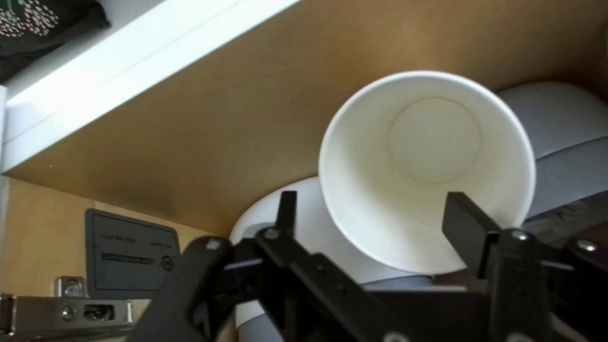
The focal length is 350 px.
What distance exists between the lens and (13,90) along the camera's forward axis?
87.4 cm

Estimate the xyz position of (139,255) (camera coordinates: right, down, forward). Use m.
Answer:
(-0.114, 0.057, 0.239)

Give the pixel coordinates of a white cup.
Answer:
(427,143)

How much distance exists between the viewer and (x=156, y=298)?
0.090 metres

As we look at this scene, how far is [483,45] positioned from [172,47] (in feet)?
0.592

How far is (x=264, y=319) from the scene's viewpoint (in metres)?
0.257

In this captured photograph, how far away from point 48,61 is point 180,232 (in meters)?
0.838

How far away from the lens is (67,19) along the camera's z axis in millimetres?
790

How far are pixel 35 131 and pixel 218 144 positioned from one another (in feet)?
0.303

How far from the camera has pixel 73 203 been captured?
0.209m

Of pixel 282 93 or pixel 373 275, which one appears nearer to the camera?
pixel 282 93

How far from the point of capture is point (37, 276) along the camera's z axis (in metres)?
0.171

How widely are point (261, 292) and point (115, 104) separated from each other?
4.54 inches

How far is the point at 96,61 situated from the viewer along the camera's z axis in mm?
179

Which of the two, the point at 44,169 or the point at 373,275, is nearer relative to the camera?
the point at 44,169

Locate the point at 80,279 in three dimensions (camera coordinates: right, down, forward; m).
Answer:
(-0.124, 0.058, 0.190)

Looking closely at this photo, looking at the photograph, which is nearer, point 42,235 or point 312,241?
point 42,235

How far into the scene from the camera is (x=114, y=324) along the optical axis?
18.5 cm
